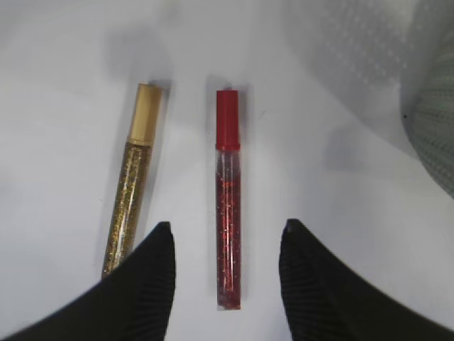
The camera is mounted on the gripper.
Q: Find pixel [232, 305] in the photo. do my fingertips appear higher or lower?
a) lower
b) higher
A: b)
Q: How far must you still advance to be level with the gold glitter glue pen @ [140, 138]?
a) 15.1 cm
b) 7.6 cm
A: b)
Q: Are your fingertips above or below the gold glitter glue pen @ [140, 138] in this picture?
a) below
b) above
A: a)
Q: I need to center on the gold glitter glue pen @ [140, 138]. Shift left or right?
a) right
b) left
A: b)
